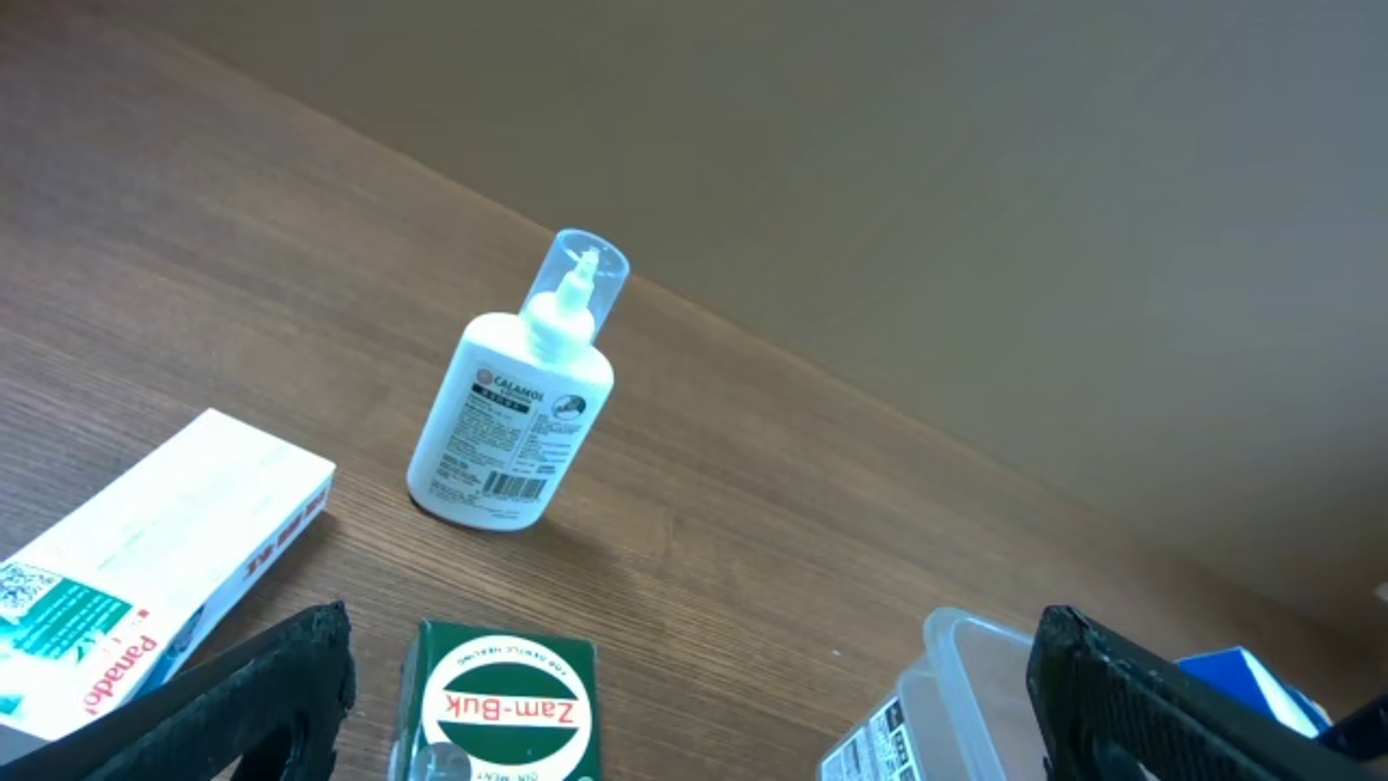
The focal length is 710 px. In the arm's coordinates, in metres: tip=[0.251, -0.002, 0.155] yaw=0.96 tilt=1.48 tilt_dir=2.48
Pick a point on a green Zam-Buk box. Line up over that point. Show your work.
Green Zam-Buk box: at (499, 686)
Going straight down, the gripper lands: below the image
Gap right in the image ≈ 0.005 m
Gap up in the image ≈ 0.083 m
Image right, in the arm's axes = (cos(yaw), sin(yaw)) = (cos(0.96), sin(0.96)) = (0.574, 0.819)
Image up, in the arm's axes = (-sin(yaw), cos(yaw)) = (-0.819, 0.574)
Move = gap right × image right + gap up × image up = 0.005 × (0.574, 0.819) + 0.083 × (-0.819, 0.574) = (-0.065, 0.052) m
Target = tip + move = (0.251, -0.002) + (-0.065, 0.052) = (0.186, 0.050) m
Length of the move = √((-0.065)² + 0.052²) = 0.083 m
Lined up already (within 0.02 m)? 0.083 ≥ 0.02, so no
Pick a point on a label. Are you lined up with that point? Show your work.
Label: at (523, 424)
Going straight down, the gripper lands: below the image
Gap right in the image ≈ -0.020 m
Gap up in the image ≈ 0.169 m
Image right, in the arm's axes = (cos(yaw), sin(yaw)) = (cos(0.96), sin(0.96)) = (0.574, 0.819)
Image up, in the arm's axes = (-sin(yaw), cos(yaw)) = (-0.819, 0.574)
Move = gap right × image right + gap up × image up = -0.020 × (0.574, 0.819) + 0.169 × (-0.819, 0.574) = (-0.150, 0.081) m
Target = tip + move = (0.251, -0.002) + (-0.150, 0.081) = (0.101, 0.079) m
Length of the move = √((-0.150)² + 0.081²) = 0.170 m
Lined up (within 0.02 m)? 0.170 ≥ 0.02, so no
